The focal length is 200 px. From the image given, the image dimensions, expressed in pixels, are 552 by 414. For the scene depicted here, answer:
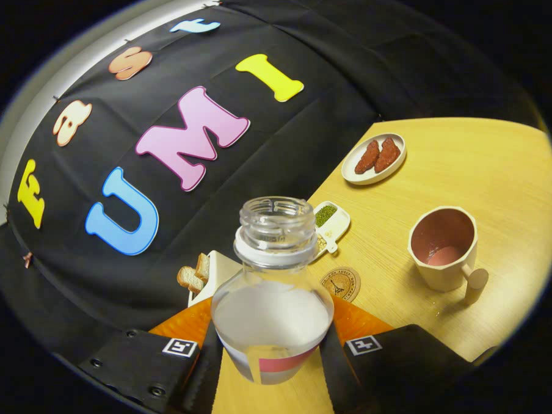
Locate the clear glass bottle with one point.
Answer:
(271, 290)

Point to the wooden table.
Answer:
(464,168)

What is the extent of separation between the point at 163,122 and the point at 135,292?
767 millimetres

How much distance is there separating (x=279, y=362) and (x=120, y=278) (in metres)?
0.827

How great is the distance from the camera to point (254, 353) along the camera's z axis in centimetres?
7.4

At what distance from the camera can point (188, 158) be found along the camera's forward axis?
0.617 meters

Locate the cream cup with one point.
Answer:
[444,247]

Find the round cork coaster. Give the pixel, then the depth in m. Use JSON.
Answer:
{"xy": [342, 283], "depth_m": 0.309}

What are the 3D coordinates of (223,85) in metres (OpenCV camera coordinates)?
(-0.198, -0.539, 0.613)

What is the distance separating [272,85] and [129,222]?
81.2 cm

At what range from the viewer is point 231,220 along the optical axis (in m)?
0.685

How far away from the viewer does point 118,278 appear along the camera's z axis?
0.566m

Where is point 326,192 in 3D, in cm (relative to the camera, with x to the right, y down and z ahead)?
(15.7, -5.2, 60.9)

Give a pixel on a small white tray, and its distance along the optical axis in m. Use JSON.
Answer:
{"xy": [333, 225], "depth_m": 0.451}

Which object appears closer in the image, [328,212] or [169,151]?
[328,212]

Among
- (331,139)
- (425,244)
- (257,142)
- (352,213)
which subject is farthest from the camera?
(331,139)

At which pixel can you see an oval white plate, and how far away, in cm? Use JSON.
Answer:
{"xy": [374, 160], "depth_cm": 49.9}

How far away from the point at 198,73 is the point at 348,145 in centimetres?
72.5

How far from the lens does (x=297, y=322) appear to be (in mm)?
78

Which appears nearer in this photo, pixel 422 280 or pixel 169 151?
pixel 422 280

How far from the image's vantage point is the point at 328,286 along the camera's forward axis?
0.321 m

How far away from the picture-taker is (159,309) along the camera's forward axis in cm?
62.5

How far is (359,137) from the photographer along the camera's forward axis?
0.811 m
